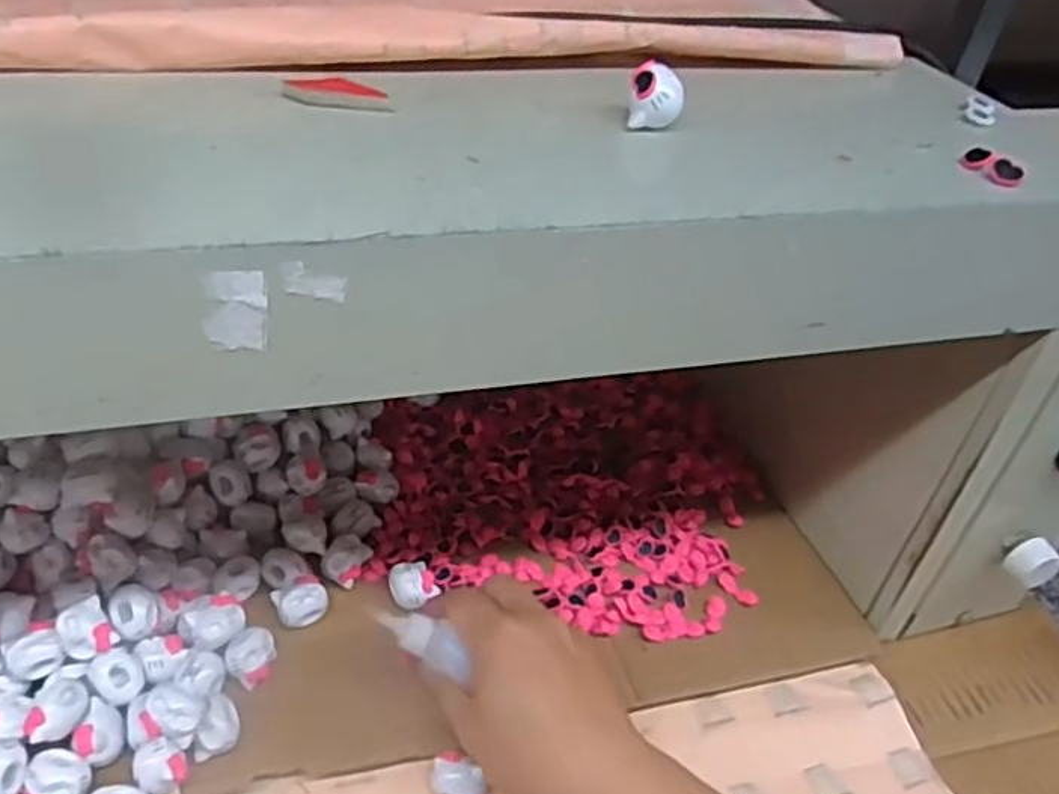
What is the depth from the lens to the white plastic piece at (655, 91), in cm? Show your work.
Edges: (653, 59), (653, 131)
Physical size parallel to the image plane ≈ 2.7 cm
Apparent size = 131 - 59 = 72 px
Focal length ≈ 880 px
Depth = focal length * physical size / apparent size = 880 * 2.7 / 72 = 33.0 cm
